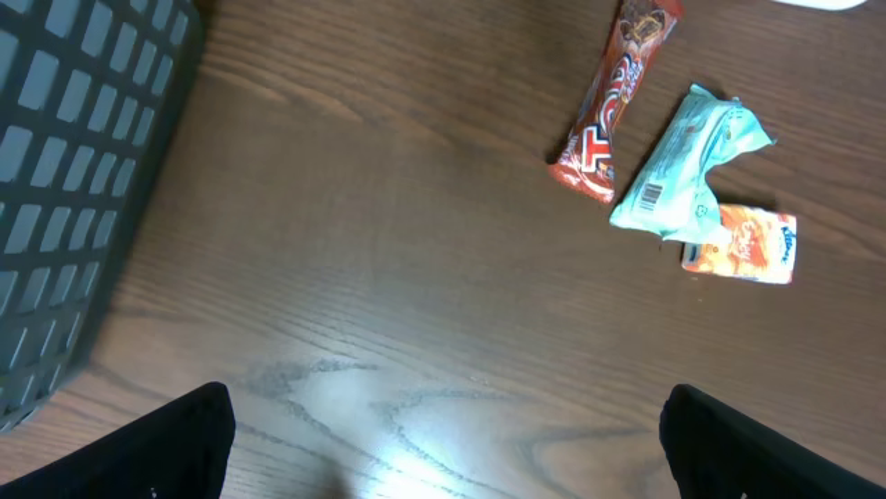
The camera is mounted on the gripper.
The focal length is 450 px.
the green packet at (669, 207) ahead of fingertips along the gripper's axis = 24.2 centimetres
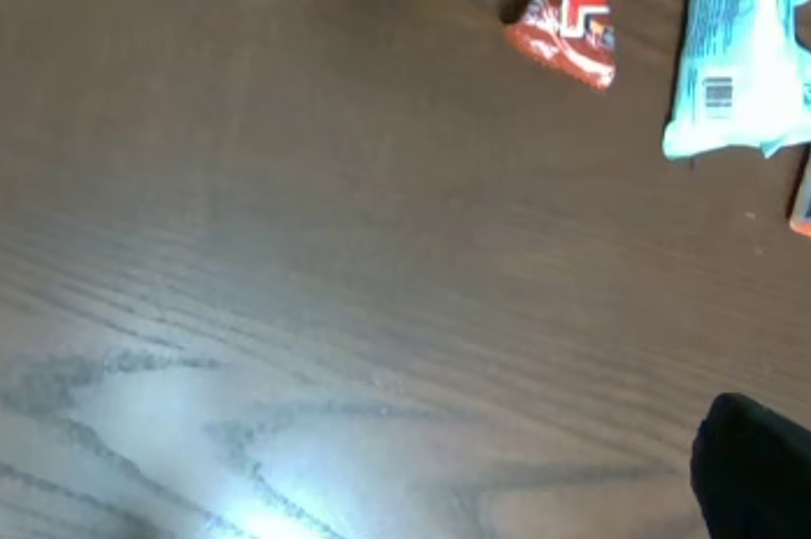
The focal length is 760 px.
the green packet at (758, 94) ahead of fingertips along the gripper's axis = 23.5 centimetres
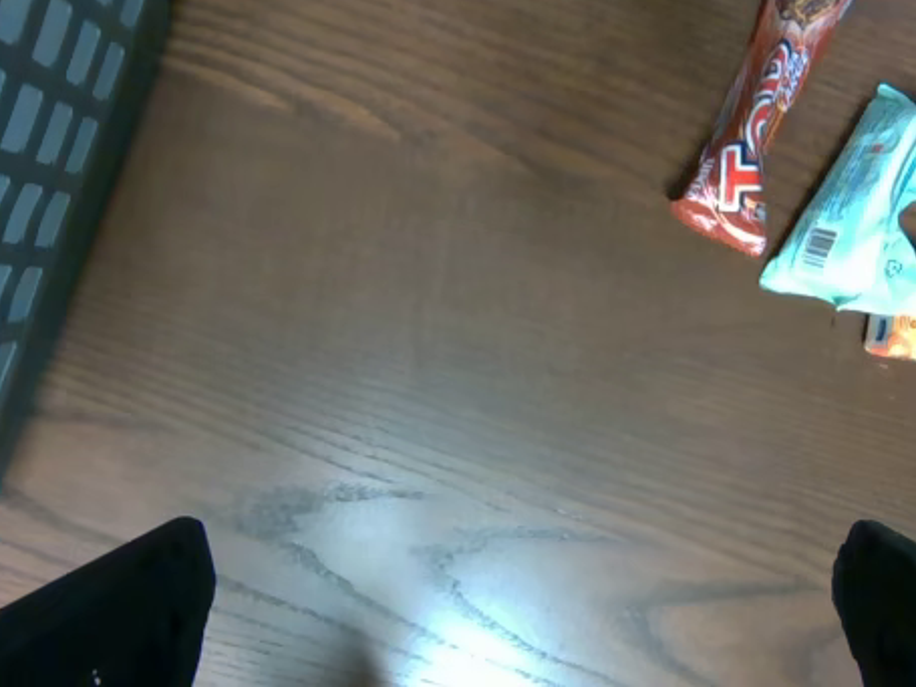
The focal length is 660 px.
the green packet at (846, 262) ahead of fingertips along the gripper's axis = 24.2 centimetres
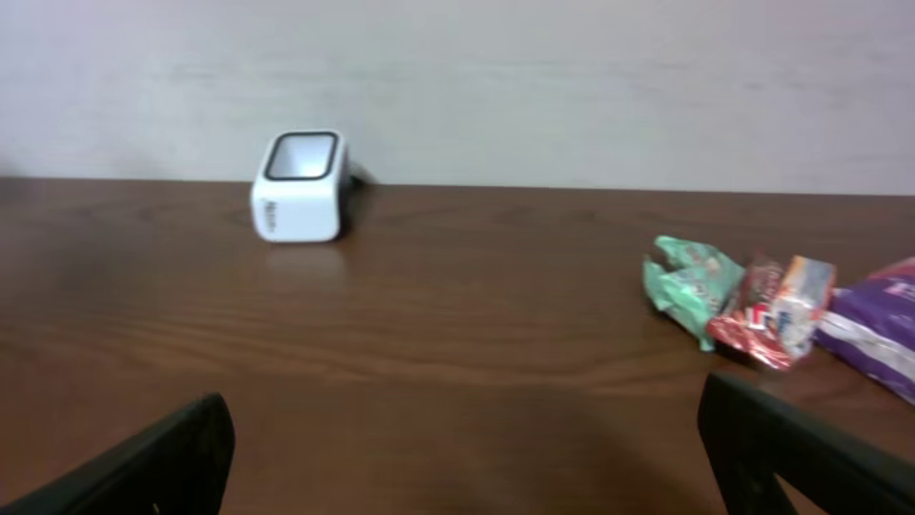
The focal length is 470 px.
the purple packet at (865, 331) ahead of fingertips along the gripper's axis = 19.1 centimetres
